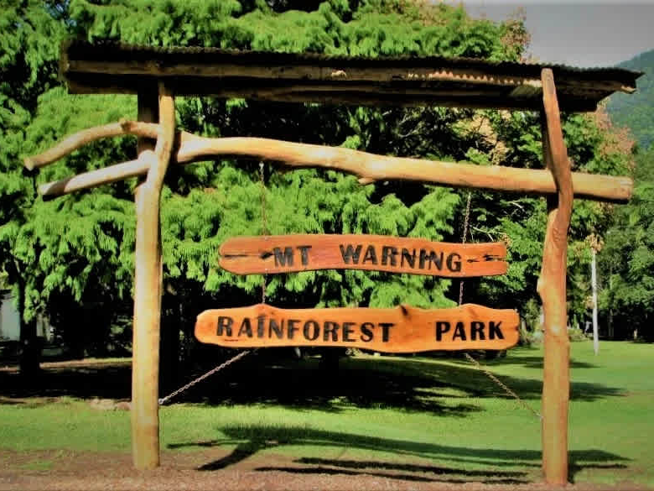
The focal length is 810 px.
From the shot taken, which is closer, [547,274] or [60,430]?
[547,274]

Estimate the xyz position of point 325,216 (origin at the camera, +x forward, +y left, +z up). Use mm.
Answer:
(15736, 24, 557)

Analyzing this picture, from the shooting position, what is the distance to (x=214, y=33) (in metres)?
15.7

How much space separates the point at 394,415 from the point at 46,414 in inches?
276

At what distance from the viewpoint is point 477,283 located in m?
27.8

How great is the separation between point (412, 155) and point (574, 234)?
9245 mm

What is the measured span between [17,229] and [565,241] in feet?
35.0

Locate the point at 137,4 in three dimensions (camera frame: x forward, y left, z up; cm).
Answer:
(1593, 374, 475)

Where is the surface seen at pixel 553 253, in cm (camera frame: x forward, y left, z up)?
(753, -213, -7)

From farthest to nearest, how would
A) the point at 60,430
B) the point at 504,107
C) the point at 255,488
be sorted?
1. the point at 60,430
2. the point at 504,107
3. the point at 255,488

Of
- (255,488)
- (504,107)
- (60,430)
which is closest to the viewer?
(255,488)

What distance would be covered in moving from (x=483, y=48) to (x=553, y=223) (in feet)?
43.0

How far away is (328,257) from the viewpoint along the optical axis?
740 centimetres

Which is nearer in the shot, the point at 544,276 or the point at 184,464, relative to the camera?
the point at 544,276

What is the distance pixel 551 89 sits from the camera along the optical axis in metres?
7.56

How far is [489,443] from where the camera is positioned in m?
13.1

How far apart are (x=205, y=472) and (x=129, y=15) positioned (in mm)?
11177

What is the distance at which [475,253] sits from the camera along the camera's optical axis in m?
7.60

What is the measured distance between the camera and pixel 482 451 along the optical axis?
11547 mm

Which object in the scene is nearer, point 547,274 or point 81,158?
point 547,274

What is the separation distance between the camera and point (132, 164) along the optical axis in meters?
7.55

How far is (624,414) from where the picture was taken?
739 inches

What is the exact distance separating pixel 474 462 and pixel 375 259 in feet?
11.9
